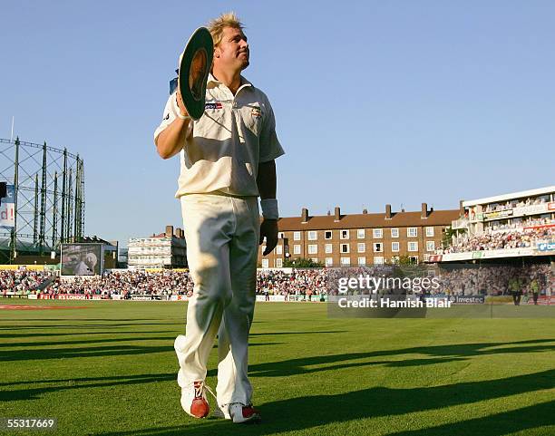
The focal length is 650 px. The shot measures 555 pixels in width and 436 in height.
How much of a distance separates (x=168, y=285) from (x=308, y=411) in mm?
69254

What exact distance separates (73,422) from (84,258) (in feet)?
235

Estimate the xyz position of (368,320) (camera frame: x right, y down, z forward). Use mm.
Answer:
(3120, 3509, 22234)

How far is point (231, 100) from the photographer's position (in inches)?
185

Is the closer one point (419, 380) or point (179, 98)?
point (179, 98)

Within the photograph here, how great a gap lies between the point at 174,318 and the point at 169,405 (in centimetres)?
2123

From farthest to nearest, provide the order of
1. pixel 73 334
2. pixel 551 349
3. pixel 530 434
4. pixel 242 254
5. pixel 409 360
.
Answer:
pixel 73 334, pixel 551 349, pixel 409 360, pixel 242 254, pixel 530 434

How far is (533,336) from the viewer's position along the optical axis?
46.3 ft

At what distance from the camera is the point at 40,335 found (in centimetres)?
1489

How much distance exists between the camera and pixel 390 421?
4352 millimetres

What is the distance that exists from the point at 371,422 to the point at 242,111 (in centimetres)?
234

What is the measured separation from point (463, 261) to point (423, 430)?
73.6 metres

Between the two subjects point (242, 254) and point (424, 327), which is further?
point (424, 327)

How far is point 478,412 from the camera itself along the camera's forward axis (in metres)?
4.71

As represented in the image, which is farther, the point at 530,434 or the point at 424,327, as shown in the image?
the point at 424,327

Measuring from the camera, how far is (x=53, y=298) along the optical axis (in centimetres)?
6856

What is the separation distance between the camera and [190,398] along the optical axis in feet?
14.8

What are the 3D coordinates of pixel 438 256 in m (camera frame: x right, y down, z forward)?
(19.40, 4.59, 78.25)

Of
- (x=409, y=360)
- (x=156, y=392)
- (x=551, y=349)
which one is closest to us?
(x=156, y=392)

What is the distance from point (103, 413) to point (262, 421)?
45.7 inches

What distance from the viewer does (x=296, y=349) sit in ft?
35.2

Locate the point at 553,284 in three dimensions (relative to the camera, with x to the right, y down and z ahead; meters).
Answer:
(15.83, 3.79, 37.22)

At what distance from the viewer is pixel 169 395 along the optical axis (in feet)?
18.2
